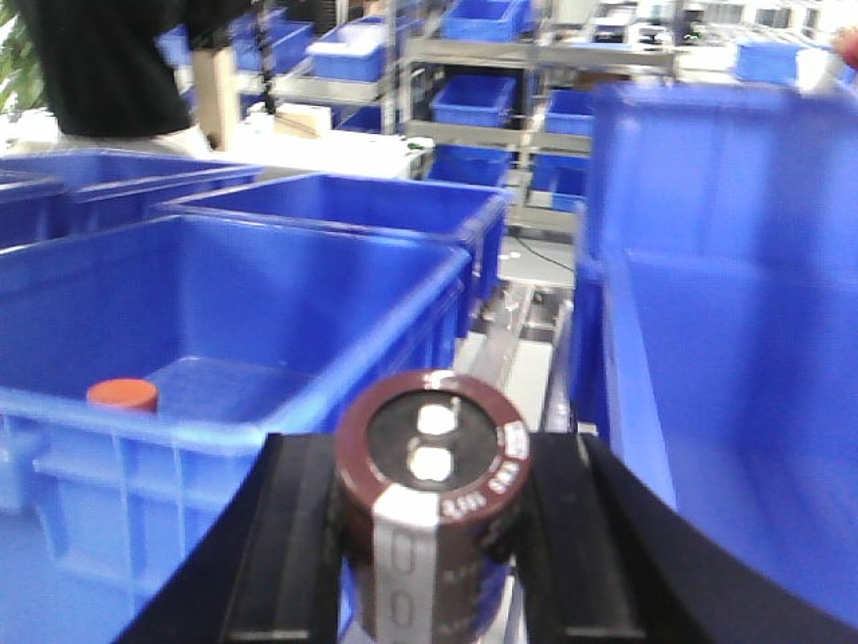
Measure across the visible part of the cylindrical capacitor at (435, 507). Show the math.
Physical span ≈ 2.4 cm
Edges: (341, 507), (518, 507)
Apparent span = 518 − 341 = 177 px
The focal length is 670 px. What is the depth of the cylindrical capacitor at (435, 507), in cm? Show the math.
Depth = focal length × physical span ÷ apparent span = 670 × 2.4 ÷ 177 = 9.1 cm
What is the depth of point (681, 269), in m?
0.594
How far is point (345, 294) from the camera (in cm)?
66.8
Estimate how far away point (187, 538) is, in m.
0.281
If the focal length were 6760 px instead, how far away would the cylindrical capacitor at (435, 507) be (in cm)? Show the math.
Depth = focal length × physical span ÷ apparent span = 6760 × 2.4 ÷ 177 = 91.7 cm
